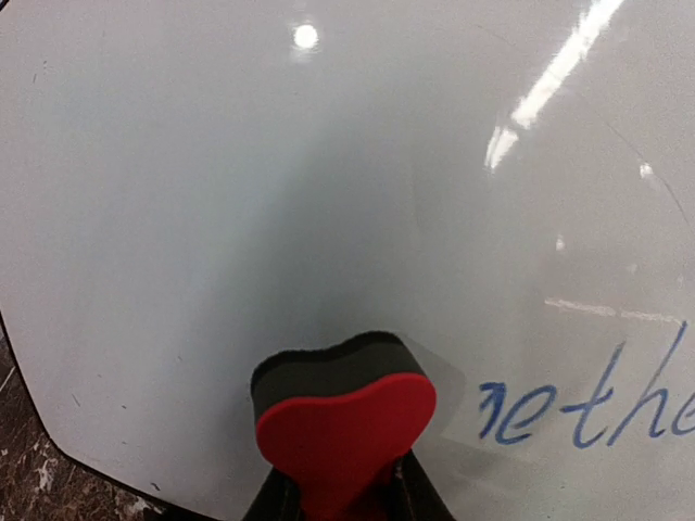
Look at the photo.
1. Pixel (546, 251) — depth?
0.088 meters
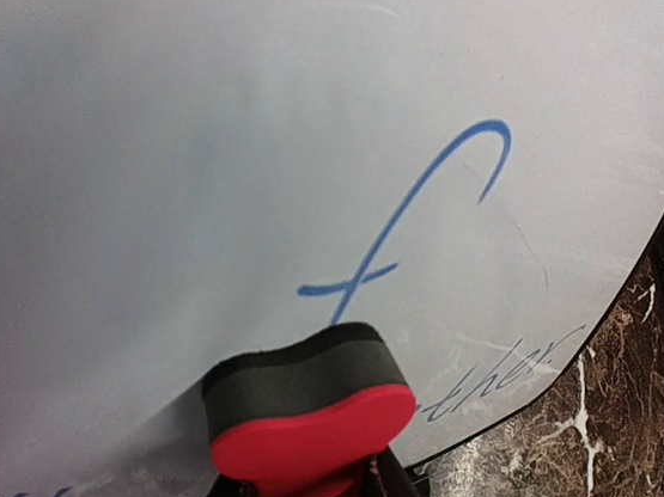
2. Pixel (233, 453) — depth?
0.067 meters
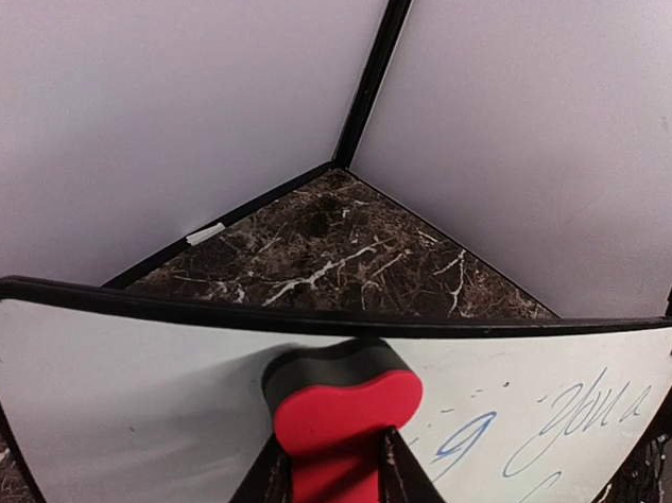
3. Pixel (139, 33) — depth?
0.257 meters
